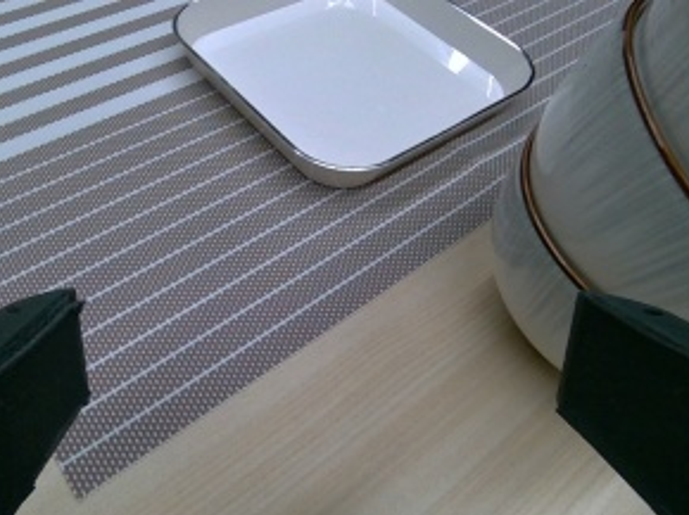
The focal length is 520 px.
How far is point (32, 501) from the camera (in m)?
0.16
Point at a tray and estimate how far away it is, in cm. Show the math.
Position in the image: (362, 77)
Edges: (224, 93), (516, 93)
Size in pixels = 516 - 224 = 292 px
True size ~ 15.7 cm
Depth = focal length * true size / size in pixels = 520 * 15.7 / 292 = 28.0 cm
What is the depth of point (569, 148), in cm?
14.0
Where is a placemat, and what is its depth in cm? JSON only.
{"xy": [105, 186], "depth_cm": 23.0}
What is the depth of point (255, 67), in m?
0.28
